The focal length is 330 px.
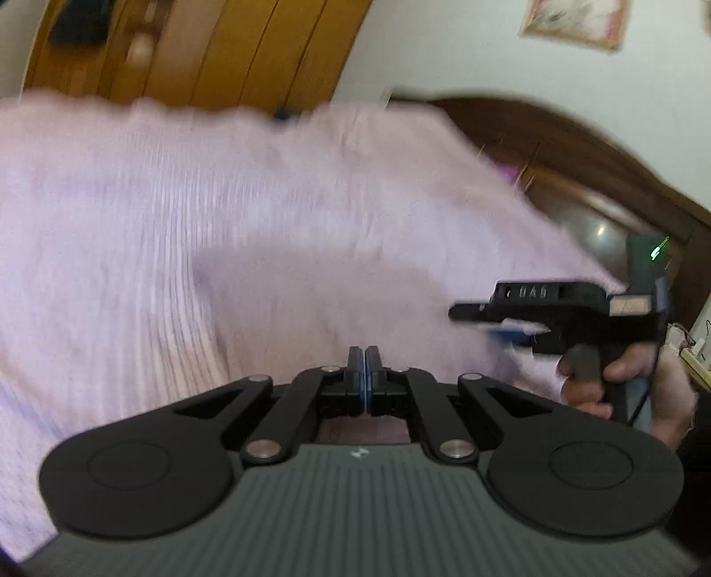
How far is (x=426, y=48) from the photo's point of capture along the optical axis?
213.4 centimetres

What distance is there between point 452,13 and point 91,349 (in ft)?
9.578

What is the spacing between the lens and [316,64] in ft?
9.142

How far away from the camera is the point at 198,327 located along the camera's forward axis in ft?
0.888

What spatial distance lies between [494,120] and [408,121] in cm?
57.7

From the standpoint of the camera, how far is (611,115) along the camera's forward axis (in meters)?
1.145

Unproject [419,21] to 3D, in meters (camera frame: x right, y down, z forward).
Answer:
(0.494, -2.318, 2.147)

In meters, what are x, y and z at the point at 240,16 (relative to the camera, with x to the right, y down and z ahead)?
(-1.100, -2.477, 2.095)

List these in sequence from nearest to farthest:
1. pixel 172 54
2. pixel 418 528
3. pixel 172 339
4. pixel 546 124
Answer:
pixel 418 528 → pixel 172 339 → pixel 546 124 → pixel 172 54

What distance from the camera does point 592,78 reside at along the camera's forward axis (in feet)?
3.851

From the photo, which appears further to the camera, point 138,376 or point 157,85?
point 157,85

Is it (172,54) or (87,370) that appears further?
(172,54)

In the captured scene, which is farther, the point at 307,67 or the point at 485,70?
the point at 307,67

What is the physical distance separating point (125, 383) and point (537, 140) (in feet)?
5.822

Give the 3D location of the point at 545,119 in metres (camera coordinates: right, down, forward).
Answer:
(0.905, -0.842, 1.302)

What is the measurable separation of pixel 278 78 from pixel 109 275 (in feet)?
10.467

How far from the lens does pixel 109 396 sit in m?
0.171

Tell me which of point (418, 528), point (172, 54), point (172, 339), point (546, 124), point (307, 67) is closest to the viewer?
point (418, 528)

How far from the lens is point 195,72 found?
221.8cm

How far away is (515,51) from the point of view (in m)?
1.522

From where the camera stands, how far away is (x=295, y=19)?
7.780ft

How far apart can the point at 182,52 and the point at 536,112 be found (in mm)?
2810

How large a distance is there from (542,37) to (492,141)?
83.9cm
